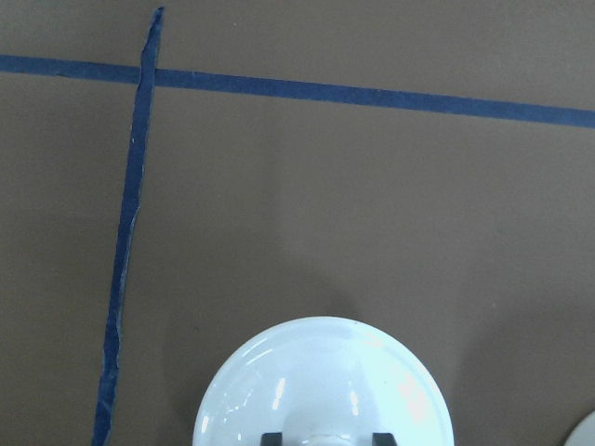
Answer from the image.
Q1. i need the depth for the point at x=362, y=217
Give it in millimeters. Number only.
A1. 231

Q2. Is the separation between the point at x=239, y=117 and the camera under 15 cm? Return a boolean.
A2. false

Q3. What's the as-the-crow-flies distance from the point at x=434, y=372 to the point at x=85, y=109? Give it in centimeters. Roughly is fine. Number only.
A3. 23

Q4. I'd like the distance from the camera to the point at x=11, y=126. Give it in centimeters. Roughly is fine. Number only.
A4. 24

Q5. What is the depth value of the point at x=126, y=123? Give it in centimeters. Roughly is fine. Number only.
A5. 24

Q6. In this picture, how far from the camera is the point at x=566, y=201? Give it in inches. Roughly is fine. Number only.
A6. 9

